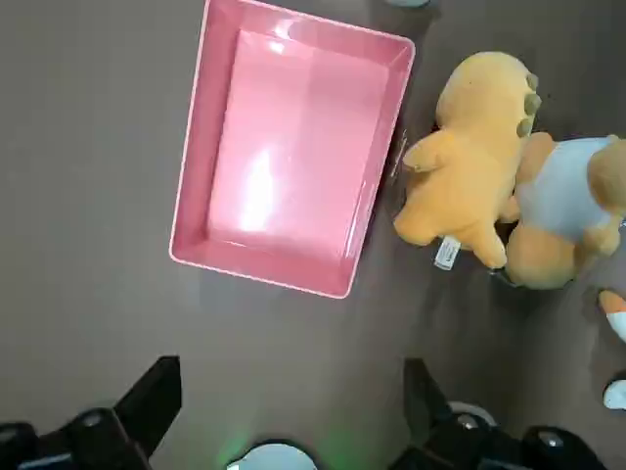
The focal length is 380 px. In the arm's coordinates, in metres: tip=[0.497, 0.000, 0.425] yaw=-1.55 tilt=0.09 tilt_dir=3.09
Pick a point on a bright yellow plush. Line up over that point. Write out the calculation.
Bright yellow plush: pixel (469, 158)
Going straight down, the gripper lands at: (315, 214)
Error right in the picture ≈ 0.185 m
Error up in the picture ≈ 0.081 m
Picture right, in the arm's axes = (cos(yaw), sin(yaw)) = (cos(-1.55), sin(-1.55)) = (0.021, -1.000)
Picture up, in the arm's axes = (-sin(yaw), cos(yaw)) = (1.000, 0.021)
Move = error right × picture right + error up × picture up = 0.185 × (0.021, -1.000) + 0.081 × (1.000, 0.021) = (0.085, -0.183) m
Goal = tip + move = (0.497, 0.000) + (0.085, -0.183) = (0.582, -0.183) m
Length of the move = √(0.085² + (-0.183)²) = 0.202 m
Lined up to begin with (within 0.02 m)? 0.202 ≥ 0.02, so no
